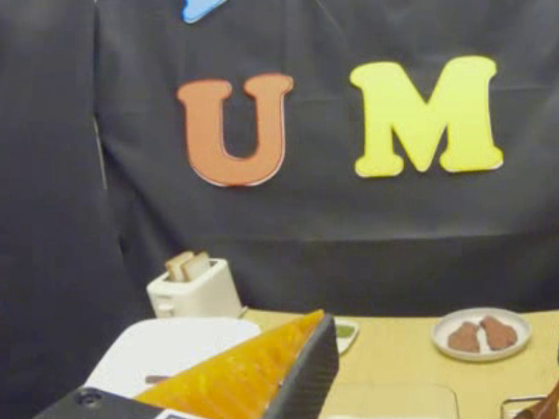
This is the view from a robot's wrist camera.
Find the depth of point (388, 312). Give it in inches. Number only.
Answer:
43.6
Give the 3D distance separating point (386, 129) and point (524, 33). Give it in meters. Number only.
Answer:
0.450
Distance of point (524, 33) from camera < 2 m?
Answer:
Yes.
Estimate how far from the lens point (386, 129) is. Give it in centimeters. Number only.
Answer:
107.0
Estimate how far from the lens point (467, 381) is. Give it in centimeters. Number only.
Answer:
70.2
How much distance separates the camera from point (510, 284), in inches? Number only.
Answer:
39.0
